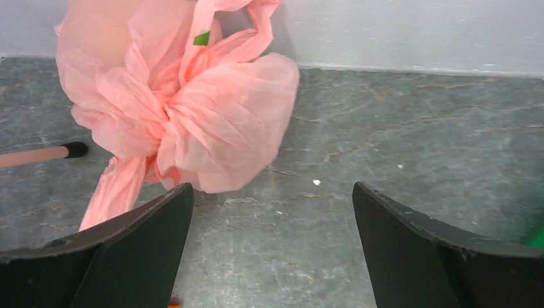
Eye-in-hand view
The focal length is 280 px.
the plastic bag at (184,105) distance (gripper tips):
8.7 centimeters
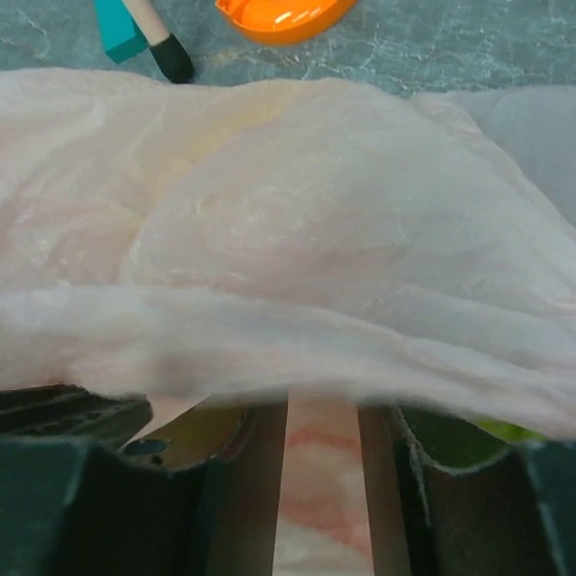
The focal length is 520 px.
the plastic bag at (111,233) distance (gripper tips):
7.2 centimeters
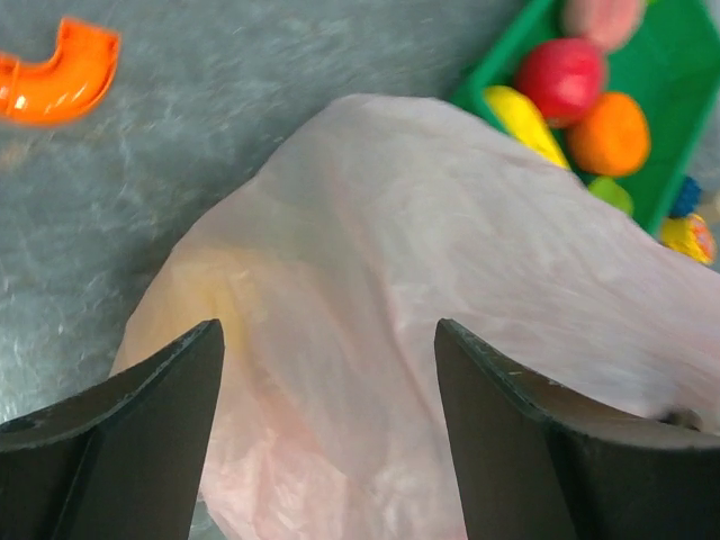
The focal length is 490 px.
the plastic bag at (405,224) distance (gripper tips):
11.6 centimeters
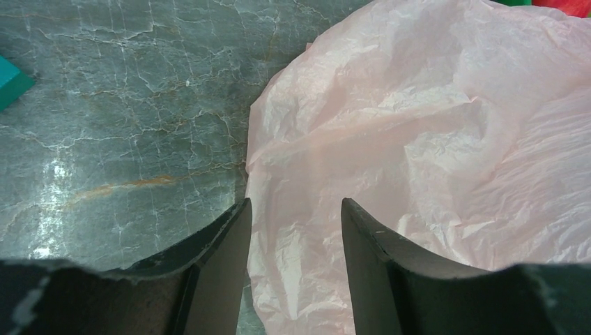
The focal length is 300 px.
the thin pink plastic bag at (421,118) distance (gripper tips):
10.3 centimeters
